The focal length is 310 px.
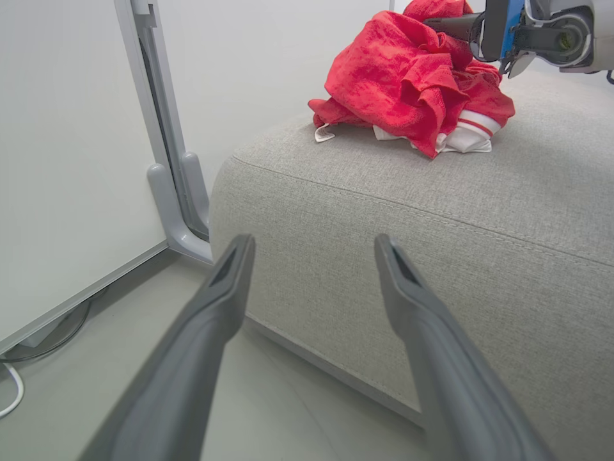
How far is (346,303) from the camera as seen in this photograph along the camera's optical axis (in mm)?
322

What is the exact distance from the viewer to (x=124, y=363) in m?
0.54

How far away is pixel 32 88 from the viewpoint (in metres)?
0.42

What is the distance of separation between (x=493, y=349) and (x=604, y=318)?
7.9 cm

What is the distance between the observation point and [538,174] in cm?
25.9

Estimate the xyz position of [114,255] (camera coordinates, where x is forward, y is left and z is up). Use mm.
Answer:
(604, 361, -46)

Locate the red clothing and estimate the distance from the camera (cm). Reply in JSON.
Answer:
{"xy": [414, 77], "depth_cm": 28.5}

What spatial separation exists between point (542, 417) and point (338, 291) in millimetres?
201

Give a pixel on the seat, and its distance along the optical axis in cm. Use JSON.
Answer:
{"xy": [491, 211], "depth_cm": 24.3}

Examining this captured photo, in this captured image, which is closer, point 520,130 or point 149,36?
point 520,130

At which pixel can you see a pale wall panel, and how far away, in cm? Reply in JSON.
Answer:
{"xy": [10, 159], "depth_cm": 42.8}

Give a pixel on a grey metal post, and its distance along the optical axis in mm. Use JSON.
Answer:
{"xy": [171, 159], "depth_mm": 653}

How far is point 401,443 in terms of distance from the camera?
1.383 ft

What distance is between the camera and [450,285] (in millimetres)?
249

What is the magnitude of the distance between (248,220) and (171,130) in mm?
378

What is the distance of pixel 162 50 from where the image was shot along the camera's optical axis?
555 millimetres

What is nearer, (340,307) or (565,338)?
(565,338)

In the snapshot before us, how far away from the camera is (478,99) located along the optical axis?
0.28 m

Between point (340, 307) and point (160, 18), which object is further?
point (160, 18)

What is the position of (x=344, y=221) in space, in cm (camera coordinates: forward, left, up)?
(29.4, -3.6, 0.8)

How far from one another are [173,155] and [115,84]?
16.8 centimetres
